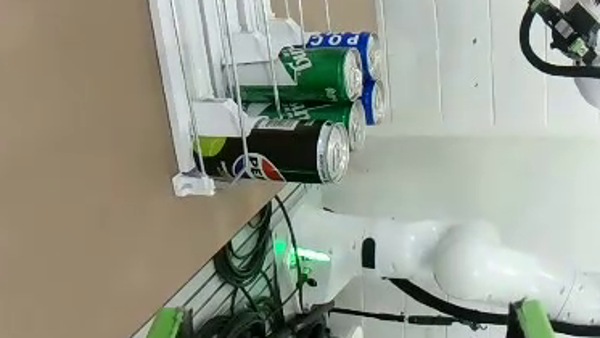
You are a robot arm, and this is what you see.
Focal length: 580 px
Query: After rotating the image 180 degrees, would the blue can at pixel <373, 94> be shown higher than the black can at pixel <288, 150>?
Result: No.
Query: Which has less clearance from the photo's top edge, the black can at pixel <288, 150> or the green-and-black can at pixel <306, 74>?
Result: The green-and-black can.
